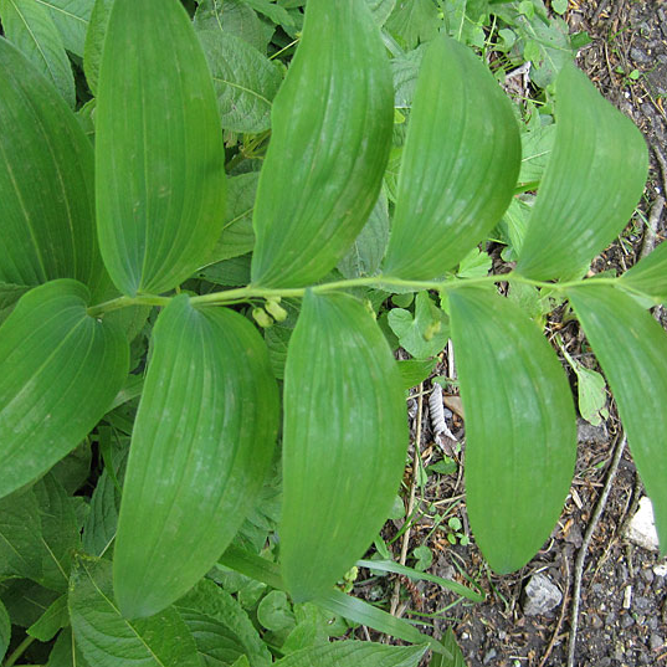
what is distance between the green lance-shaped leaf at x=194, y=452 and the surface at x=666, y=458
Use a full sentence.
Measured point to point, the green lance-shaped leaf at x=194, y=452 and the surface at x=666, y=458 are 152 millimetres apart.
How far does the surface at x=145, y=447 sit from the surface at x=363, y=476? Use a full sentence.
Taking depth into account, the surface at x=363, y=476 and the surface at x=145, y=447 are 68 millimetres apart.
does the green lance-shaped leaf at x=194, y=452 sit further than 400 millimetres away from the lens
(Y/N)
N
